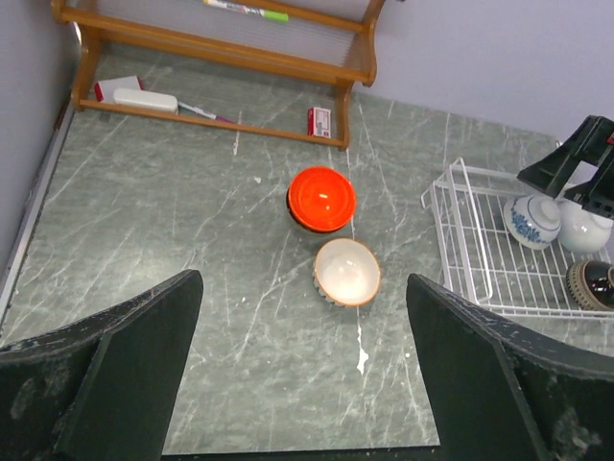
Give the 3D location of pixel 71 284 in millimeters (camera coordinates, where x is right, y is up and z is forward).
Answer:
(-335, -74, 532)

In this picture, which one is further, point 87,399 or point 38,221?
point 38,221

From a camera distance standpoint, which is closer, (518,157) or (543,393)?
(543,393)

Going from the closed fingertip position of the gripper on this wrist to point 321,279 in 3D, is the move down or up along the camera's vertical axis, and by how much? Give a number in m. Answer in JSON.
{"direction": "down", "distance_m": 0.055}

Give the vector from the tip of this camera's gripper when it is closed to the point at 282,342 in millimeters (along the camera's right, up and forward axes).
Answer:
(-37, -150, 429)

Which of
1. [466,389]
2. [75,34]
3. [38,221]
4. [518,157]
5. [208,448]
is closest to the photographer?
[466,389]

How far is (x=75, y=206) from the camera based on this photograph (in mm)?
577

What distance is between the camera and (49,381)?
0.213 ft

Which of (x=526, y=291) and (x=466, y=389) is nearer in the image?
(x=466, y=389)

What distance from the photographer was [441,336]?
10.9cm

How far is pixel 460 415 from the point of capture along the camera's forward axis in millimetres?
95

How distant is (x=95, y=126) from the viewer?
0.642 meters

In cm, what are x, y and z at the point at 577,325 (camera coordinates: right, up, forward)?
(54.9, -18.6, 75.1)

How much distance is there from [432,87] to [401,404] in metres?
0.660

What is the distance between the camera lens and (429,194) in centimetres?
78.7

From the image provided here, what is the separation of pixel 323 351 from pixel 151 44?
2.170ft

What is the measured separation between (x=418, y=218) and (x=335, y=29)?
39.4 centimetres

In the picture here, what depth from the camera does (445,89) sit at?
844mm

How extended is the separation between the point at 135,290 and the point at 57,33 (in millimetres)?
445

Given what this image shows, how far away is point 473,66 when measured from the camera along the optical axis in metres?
0.786

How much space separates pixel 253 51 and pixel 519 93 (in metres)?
0.623

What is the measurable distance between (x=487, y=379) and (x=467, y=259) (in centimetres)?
63.4

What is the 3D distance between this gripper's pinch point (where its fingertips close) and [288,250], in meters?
0.497

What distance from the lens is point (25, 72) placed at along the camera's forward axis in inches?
20.91

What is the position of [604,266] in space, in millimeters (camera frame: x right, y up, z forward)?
(567, -64, 704)

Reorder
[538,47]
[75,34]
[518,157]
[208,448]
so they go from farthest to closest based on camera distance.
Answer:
[518,157] → [538,47] → [75,34] → [208,448]

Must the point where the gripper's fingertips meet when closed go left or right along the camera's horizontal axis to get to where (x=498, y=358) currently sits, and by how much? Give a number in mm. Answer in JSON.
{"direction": "right", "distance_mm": 38}
